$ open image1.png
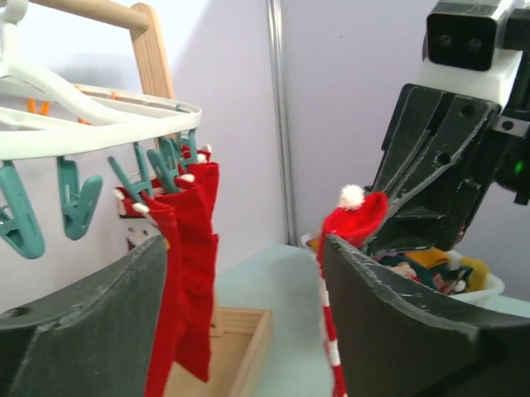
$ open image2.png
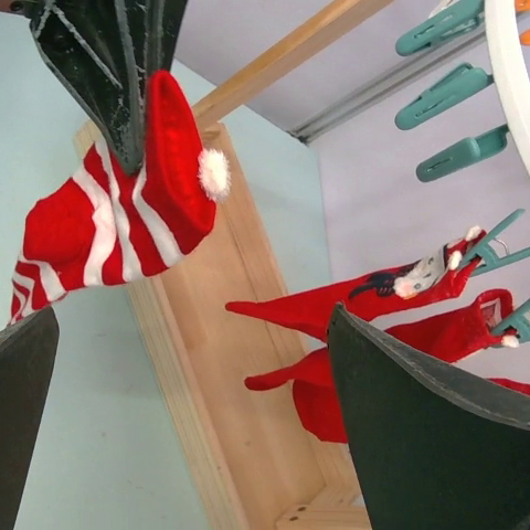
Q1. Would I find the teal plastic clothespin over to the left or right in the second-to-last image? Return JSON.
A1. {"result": "left"}

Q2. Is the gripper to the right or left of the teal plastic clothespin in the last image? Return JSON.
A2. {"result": "left"}

